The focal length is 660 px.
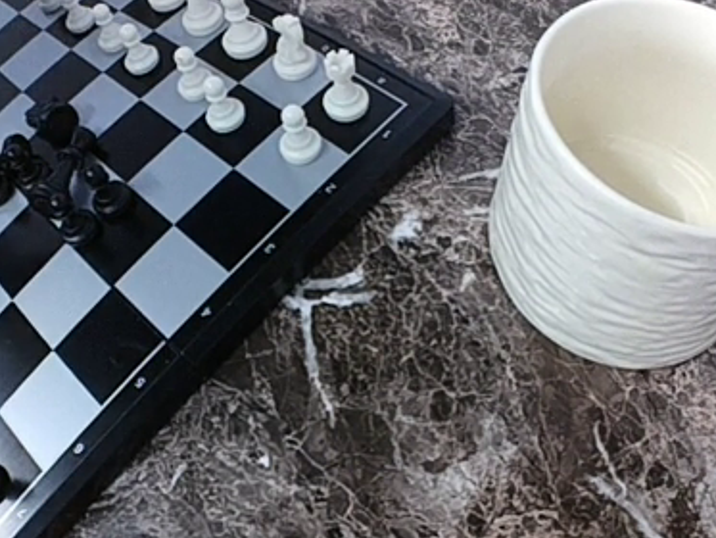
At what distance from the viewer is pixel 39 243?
0.24 meters

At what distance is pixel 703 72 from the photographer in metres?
0.18

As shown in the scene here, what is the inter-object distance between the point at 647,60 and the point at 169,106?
188 mm

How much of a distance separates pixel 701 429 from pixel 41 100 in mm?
311

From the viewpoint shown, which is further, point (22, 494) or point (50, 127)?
point (50, 127)

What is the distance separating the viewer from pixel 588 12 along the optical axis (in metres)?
0.18

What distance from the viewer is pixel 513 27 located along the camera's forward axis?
11.53 inches

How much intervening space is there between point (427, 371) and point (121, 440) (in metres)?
0.11

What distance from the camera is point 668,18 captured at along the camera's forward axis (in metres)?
0.18

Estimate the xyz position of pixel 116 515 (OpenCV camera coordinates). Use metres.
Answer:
(-0.086, 0.085, 0.209)

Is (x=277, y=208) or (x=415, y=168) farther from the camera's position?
(x=415, y=168)

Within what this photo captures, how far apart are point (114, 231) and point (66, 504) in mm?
103

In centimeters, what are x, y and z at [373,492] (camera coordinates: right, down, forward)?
(0.5, 7.3, 20.6)

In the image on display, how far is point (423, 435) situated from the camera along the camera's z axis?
0.21 m

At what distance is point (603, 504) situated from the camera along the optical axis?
19.5 cm

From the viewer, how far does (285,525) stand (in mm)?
203

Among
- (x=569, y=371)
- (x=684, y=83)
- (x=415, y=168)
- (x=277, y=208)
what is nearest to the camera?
(x=684, y=83)

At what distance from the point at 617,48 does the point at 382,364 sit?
5.15 inches

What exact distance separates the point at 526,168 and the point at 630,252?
38 millimetres

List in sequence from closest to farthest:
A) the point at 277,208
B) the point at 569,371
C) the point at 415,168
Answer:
the point at 569,371, the point at 277,208, the point at 415,168

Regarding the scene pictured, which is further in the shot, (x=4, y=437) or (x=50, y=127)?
(x=50, y=127)

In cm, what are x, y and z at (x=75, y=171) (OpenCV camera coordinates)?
(-11.7, -4.1, 25.5)

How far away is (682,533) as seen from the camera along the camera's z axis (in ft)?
0.61
